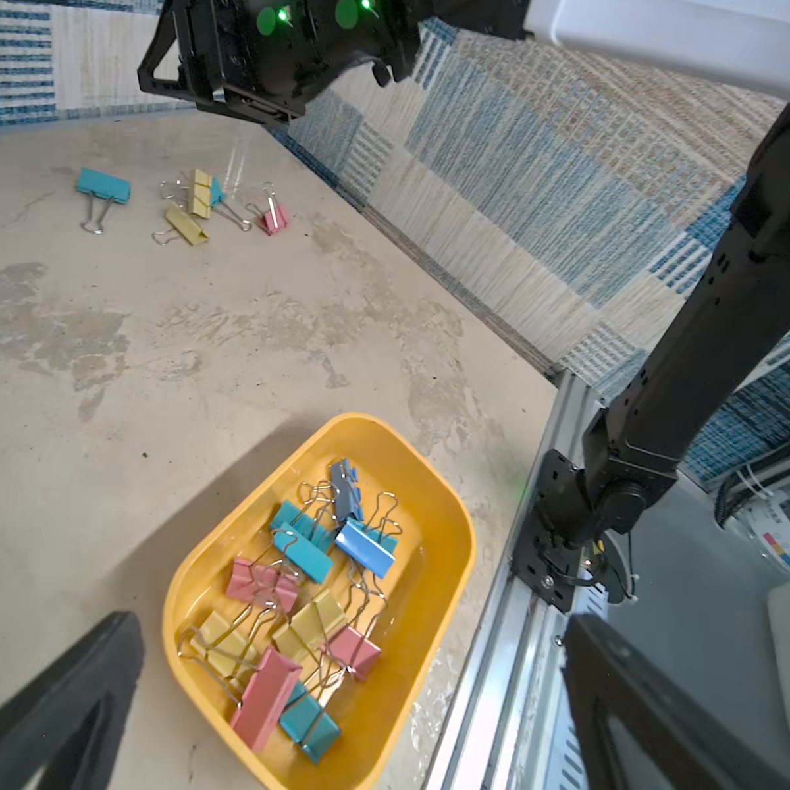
- How should I move, left or right, to get my gripper in line with the teal metal binder clip at column 309, row 725?
[A] right
[B] left
- [B]
- Would the hand remain short of the teal metal binder clip at column 309, row 725 following a 0.04 m forward move along its axis?
[A] No
[B] Yes
- [B]
- closer to the fingers: the shallow yellow-orange plastic storage box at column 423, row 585 or the pink clip at column 252, row 580
[A] the pink clip
[B] the shallow yellow-orange plastic storage box
- [A]
- Where does the teal metal binder clip at column 309, row 725 lie vertically with respect to the gripper's line of approach, according to the wrist camera?
[A] 0.230 m down
[B] 0.230 m up
- [A]
